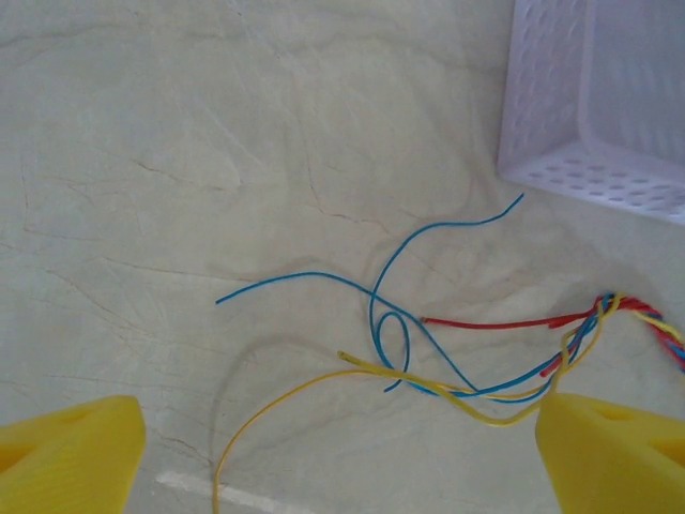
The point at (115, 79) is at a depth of 227 millimeters.
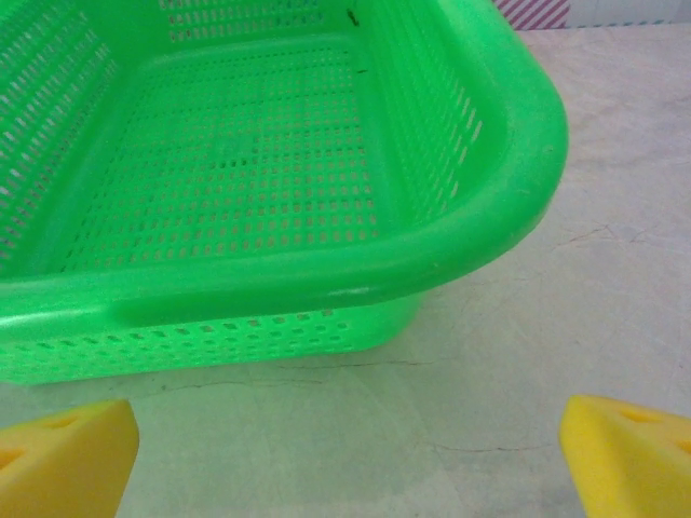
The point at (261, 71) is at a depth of 337 millimeters.
